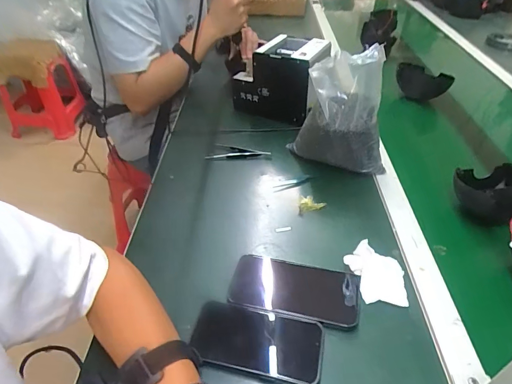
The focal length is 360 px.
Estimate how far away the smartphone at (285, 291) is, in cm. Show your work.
Edge pixels: (232, 275), (358, 303)
Actual size across the view ~ 16.5 cm
Apparent size = sqrt((358 - 232)**2 + (303 - 275)**2) = 129 px
Distance from the camera = focal length * actual size / apparent size = 360 * 16.5 / 129 = 46.0 cm
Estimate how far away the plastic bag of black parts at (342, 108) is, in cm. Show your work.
Edge pixels: (376, 43), (376, 174)
Actual size across the view ~ 22.5 cm
Apparent size = 174 - 43 = 131 px
Distance from the camera = focal length * actual size / apparent size = 360 * 22.5 / 131 = 61.8 cm
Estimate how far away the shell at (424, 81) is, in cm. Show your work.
Edge pixels: (396, 69), (450, 87)
Actual size across the view ~ 14.1 cm
Apparent size = sqrt((450 - 396)**2 + (87 - 69)**2) = 57 px
Distance from the camera = focal length * actual size / apparent size = 360 * 14.1 / 57 = 89.1 cm
